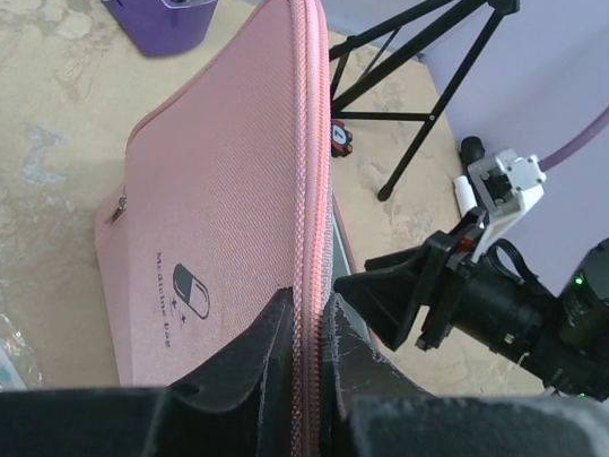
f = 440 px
Prompt: What depth does the camera see the surface at [557, 279] at? [inches] Tell me briefly.
Response: About 31 inches from the camera.

Prompt: What depth does the camera see the surface at [18, 171] at? [inches] Tell me briefly.
Response: About 15 inches from the camera.

Prompt: What depth does the camera see the surface at [253, 256] at? [inches] Tell me briefly.
Response: About 6 inches from the camera.

